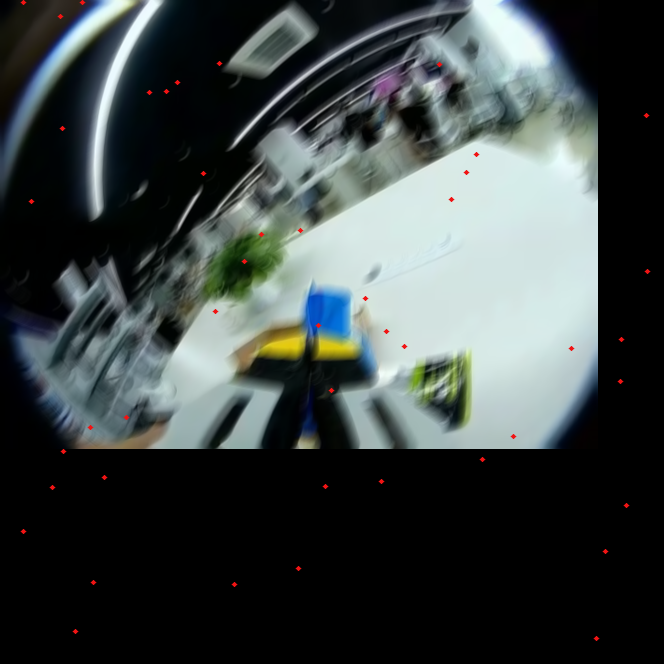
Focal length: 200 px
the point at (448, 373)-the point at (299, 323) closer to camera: the point at (448, 373)
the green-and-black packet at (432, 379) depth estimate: 0.20 metres
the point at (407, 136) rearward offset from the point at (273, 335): 1.75 metres
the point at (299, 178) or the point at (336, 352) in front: the point at (336, 352)
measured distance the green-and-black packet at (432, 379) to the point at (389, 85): 3.35 metres
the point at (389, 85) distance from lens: 2.10 metres
